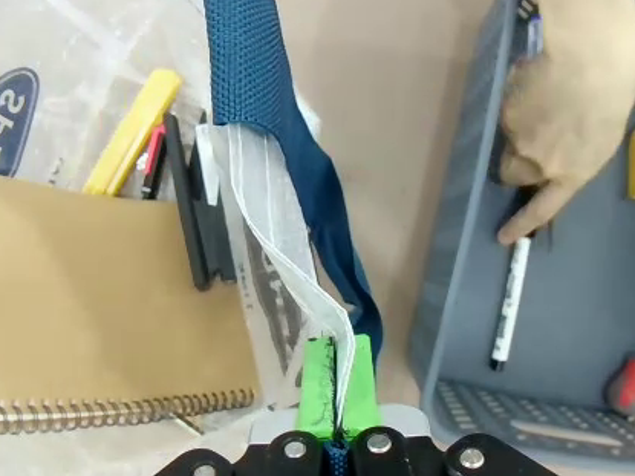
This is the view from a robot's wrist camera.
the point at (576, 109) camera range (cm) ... 28.3
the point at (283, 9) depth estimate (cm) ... 41.2
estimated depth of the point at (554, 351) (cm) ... 40.4
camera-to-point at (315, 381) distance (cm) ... 12.8
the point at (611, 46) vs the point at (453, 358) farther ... point at (453, 358)
